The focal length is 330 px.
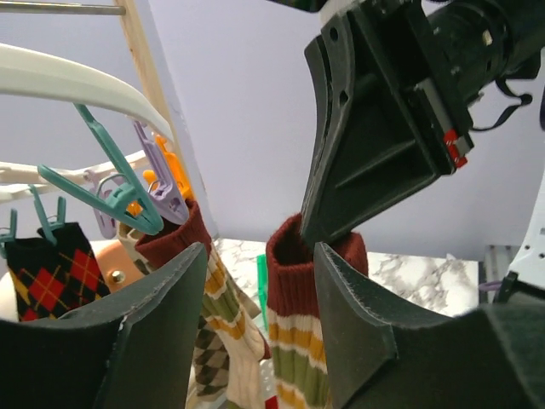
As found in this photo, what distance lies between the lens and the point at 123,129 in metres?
0.789

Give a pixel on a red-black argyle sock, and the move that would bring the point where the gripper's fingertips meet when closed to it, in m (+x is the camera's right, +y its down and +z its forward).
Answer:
(51, 273), offset (-0.256, 0.057, 0.239)

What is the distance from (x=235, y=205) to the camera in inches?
40.03

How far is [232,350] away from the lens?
325 mm

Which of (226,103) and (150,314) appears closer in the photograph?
(150,314)

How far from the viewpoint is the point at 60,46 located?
65.8 cm

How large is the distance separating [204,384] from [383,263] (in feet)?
1.628

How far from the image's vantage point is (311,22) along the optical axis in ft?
2.292

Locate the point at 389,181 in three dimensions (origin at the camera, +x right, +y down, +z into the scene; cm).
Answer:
(6.5, -1.5, 18.8)

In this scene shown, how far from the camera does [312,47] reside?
0.195 metres

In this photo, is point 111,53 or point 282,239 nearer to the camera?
point 282,239

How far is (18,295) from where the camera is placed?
0.397 m

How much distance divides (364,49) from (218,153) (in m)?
0.821

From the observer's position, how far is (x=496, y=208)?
698mm

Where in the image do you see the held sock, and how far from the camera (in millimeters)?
(315, 342), 187 millimeters

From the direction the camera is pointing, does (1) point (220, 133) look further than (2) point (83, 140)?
Yes

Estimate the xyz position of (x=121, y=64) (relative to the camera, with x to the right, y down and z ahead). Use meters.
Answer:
(-0.361, -0.338, 0.775)

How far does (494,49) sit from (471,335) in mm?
203

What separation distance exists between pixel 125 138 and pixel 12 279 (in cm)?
48.3
